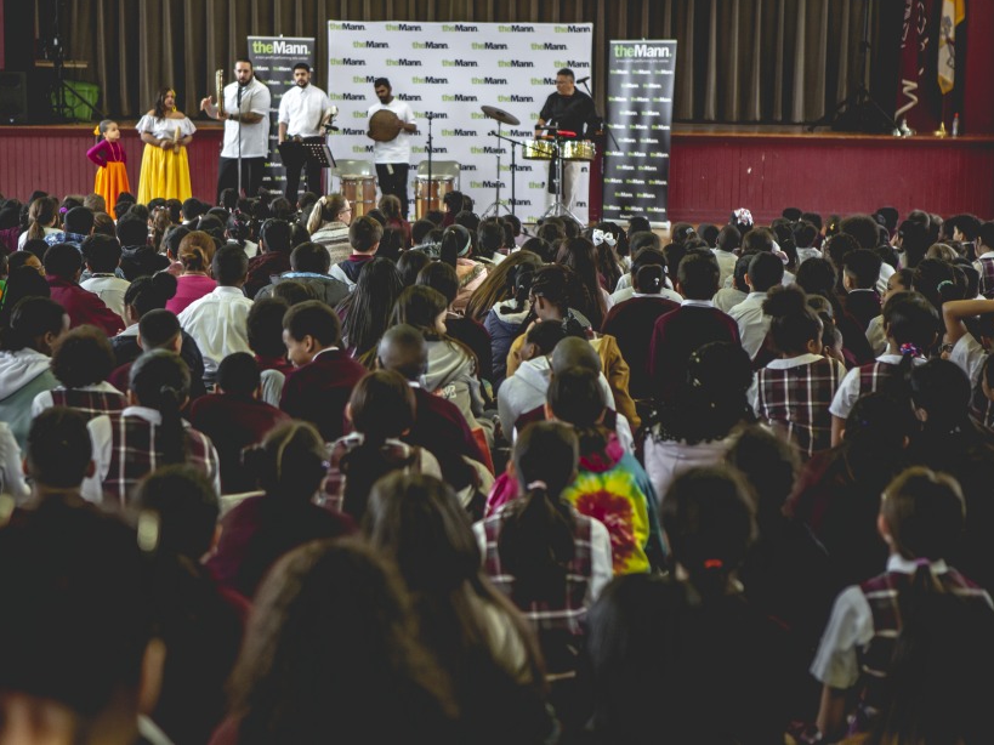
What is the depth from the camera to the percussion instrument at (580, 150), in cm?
1336.7
